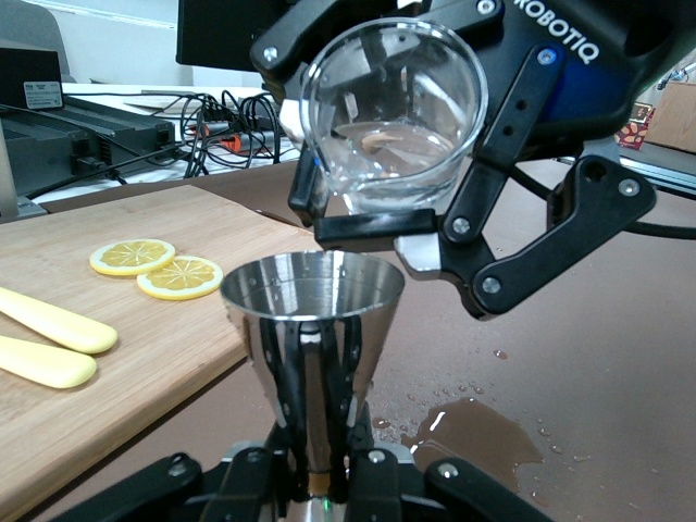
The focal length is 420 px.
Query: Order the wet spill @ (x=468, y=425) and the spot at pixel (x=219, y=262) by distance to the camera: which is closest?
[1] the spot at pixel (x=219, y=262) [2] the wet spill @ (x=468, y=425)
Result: [2]
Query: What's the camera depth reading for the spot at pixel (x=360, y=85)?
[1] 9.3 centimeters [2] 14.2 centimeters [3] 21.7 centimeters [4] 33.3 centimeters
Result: [2]
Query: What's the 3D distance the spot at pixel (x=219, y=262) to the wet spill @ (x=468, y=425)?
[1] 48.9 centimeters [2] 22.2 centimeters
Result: [2]
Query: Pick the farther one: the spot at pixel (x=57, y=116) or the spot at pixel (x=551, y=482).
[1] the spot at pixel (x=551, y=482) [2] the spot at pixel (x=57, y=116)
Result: [2]
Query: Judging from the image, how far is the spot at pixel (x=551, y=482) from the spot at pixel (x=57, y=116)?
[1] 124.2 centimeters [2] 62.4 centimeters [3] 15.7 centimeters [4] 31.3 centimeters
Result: [2]
